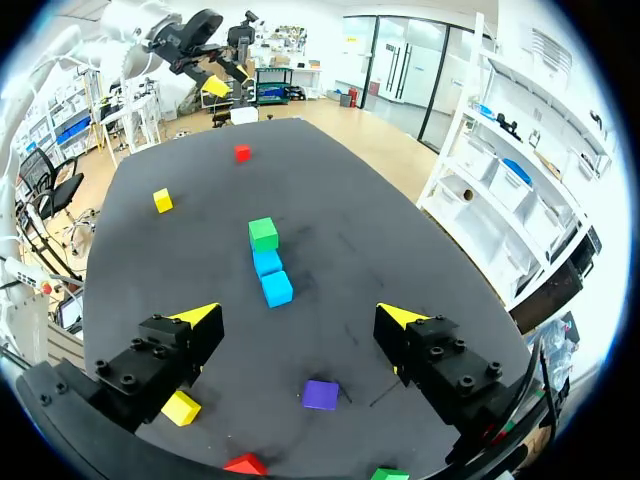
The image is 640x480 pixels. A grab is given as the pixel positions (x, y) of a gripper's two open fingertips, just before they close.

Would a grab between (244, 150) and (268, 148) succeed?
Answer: No

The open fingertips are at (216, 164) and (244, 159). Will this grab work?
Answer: No

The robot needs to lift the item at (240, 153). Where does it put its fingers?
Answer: [[231, 157], [253, 154]]

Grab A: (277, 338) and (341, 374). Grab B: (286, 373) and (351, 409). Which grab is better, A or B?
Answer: B

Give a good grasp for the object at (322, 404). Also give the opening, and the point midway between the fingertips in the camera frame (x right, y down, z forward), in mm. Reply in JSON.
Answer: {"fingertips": [[292, 390], [342, 397]], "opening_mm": 54, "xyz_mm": [11, 171, 175]}

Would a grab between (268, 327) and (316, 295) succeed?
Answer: No

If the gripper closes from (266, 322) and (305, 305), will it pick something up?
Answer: No

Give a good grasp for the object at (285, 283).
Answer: [[257, 299], [296, 286]]

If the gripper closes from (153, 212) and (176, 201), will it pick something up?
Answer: Yes

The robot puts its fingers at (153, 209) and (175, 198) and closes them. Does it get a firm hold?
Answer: Yes

